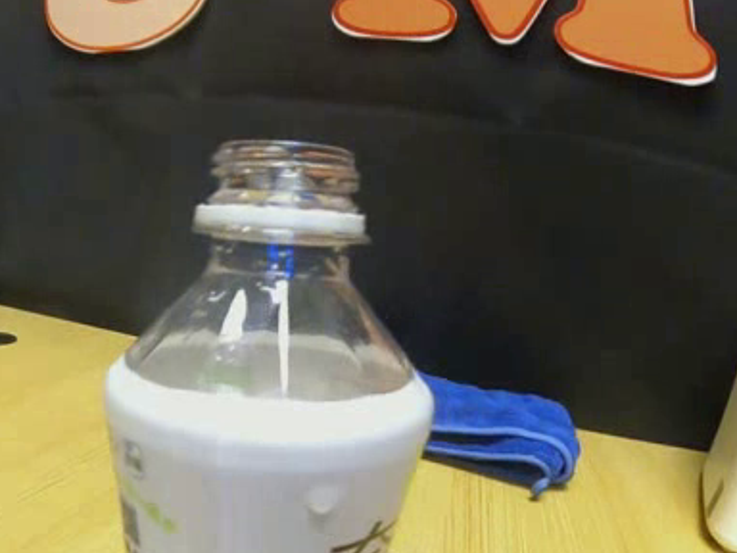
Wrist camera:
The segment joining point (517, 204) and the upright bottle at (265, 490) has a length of 45 cm.
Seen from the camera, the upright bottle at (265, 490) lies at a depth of 8 cm.
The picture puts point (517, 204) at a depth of 49 cm.
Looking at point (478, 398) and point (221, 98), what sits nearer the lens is point (478, 398).
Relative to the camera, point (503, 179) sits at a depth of 49 cm.
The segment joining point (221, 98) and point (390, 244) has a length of 22 cm.
